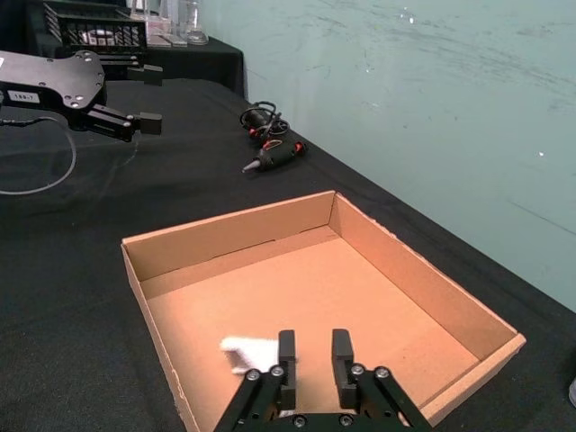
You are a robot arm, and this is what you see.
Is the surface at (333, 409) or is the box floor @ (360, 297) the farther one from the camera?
the box floor @ (360, 297)
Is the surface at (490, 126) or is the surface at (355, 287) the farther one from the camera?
the surface at (490, 126)
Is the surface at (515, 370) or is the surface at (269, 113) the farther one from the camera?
the surface at (269, 113)
